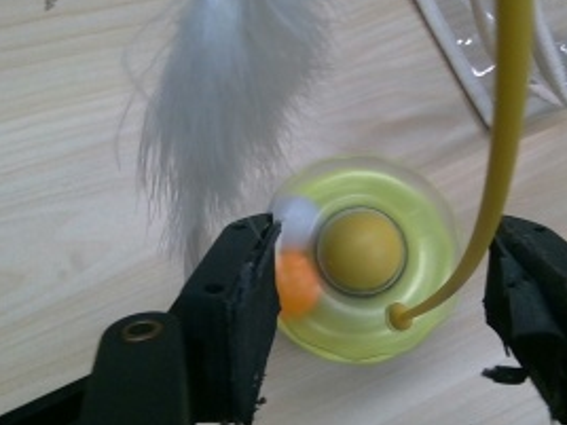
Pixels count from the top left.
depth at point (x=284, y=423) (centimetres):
21.8
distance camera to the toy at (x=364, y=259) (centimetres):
17.8
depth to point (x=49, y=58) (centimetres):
26.6
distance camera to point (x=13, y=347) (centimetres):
22.6
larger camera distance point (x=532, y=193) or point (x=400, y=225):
point (x=532, y=193)
